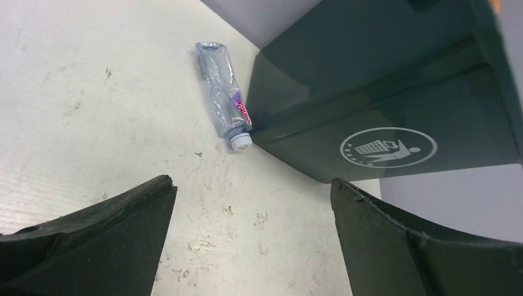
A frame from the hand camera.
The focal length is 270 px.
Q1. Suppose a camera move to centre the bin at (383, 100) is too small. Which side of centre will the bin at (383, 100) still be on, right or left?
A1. right

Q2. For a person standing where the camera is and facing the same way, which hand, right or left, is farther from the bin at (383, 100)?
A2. left

